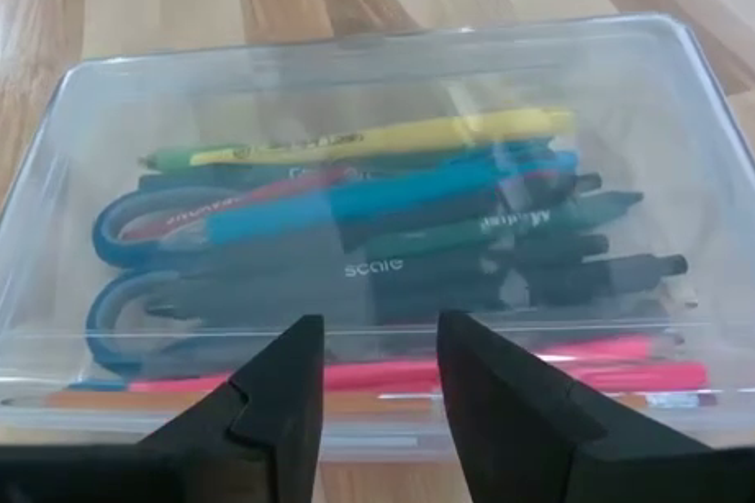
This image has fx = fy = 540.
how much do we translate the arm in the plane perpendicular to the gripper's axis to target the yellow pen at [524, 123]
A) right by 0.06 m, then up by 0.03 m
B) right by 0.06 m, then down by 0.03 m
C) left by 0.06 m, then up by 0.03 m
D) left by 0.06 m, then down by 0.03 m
A
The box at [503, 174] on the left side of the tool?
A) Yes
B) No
B
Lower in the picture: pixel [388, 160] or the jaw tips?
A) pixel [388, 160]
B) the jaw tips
B
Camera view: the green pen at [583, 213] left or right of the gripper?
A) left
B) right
B
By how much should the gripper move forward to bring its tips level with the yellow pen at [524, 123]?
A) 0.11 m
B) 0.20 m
A
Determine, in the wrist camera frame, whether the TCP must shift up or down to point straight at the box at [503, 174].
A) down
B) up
B
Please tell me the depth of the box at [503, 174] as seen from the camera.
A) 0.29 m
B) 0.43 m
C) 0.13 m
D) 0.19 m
D
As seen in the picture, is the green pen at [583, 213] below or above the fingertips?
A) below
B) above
B
